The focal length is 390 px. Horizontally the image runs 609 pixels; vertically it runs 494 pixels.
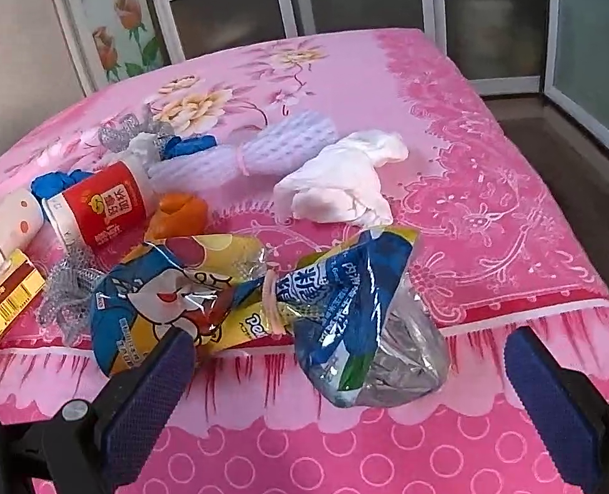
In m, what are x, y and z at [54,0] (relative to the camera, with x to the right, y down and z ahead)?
(-1.393, -1.247, 1.404)

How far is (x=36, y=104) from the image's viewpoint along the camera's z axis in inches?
57.84

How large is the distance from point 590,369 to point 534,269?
7.1 centimetres

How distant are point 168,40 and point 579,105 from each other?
4.669 ft

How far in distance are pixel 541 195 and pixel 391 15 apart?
3.599 ft

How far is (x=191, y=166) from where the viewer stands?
11.01 inches

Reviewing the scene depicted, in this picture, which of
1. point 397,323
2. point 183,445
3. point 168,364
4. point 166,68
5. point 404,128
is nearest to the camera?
point 168,364

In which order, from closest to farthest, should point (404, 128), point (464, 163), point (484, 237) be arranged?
point (484, 237) < point (464, 163) < point (404, 128)

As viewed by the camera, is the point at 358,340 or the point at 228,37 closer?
the point at 358,340

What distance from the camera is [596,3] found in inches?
27.94

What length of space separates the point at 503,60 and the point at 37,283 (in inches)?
59.34

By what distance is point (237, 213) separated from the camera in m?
0.29

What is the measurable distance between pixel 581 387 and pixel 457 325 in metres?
0.12

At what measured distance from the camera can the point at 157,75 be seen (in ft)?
2.13

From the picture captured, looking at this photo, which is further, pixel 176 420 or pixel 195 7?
pixel 195 7

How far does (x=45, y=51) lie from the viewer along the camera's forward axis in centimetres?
145.7

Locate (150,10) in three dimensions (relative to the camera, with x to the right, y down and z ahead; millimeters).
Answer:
(-544, -772, 1038)

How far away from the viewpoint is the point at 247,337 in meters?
0.17

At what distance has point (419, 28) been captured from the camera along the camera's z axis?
1.09 metres

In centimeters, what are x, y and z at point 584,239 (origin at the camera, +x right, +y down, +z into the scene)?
(74.0, -0.9, 82.9)

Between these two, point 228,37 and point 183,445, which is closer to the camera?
point 183,445

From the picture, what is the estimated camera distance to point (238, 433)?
0.16 m

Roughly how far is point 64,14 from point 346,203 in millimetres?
2199
